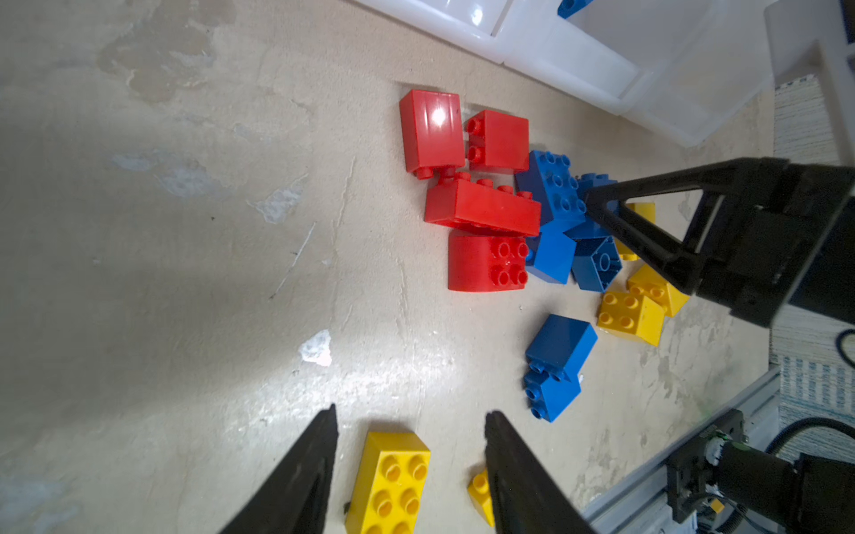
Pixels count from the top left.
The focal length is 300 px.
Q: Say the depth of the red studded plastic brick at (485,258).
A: The depth is 0.181m.
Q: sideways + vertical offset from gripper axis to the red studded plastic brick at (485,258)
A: Go 0.045m right and 0.006m up.
